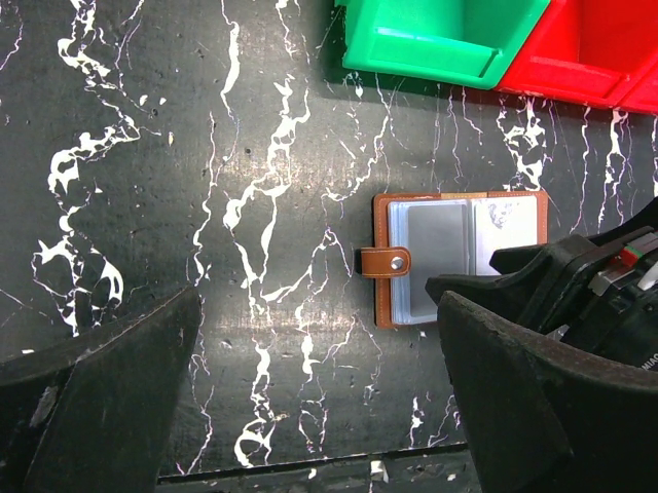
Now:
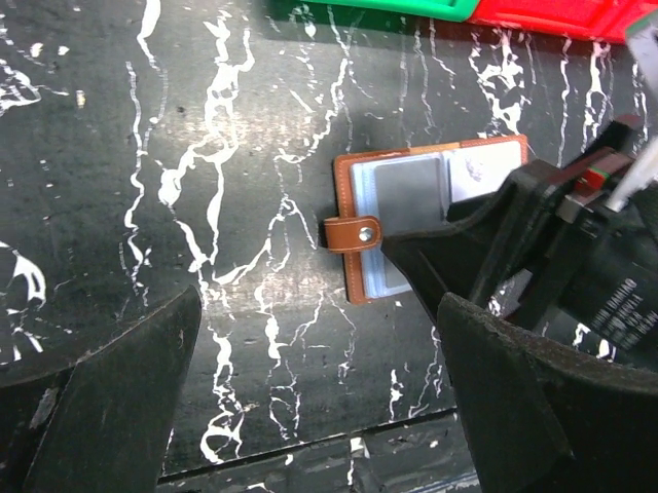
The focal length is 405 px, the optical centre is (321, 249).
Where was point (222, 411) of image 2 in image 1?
[257, 417]
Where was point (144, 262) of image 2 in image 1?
[204, 276]
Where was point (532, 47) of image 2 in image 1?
[553, 112]
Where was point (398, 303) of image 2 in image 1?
[422, 333]
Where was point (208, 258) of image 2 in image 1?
[258, 277]
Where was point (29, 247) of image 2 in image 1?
[115, 255]
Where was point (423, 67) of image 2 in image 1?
[454, 125]
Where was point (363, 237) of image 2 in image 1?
[394, 266]
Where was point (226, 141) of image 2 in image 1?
[282, 178]
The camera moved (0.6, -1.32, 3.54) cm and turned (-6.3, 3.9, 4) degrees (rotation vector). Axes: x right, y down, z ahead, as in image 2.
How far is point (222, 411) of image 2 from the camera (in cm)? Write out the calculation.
Match in image 1: (257, 417)
Lens distortion: small
Corrected for the turn = (257, 417) rotated by (6.3, -3.9, -4) degrees = (242, 373)
Disparity in y = 373 - 411 = -38 px
Pixels from centre = 373 - 249 = 124 px
Depth = (focal length * move down - pixels from centre * move ahead) / disparity = (405 * (-1.32) - 124 * 3.54) / (-38) = (-534.6 - 438.96) / (-38) = -973.56 / (-38) = 25.6 cm
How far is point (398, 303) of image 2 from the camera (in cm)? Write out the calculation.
Match in image 1: (422, 333)
Lens distortion: small
Corrected for the turn = (422, 333) rotated by (6.3, -3.9, -4) degrees = (396, 281)
Disparity in y = 281 - 303 = -22 px
Pixels from centre = 281 - 249 = 32 px
Depth = (focal length * move down - pixels from centre * move ahead) / disparity = (405 * (-1.32) - 32 * 3.54) / (-22) = (-534.6 - 113.28) / (-22) = -647.88 / (-22) = 29.4 cm
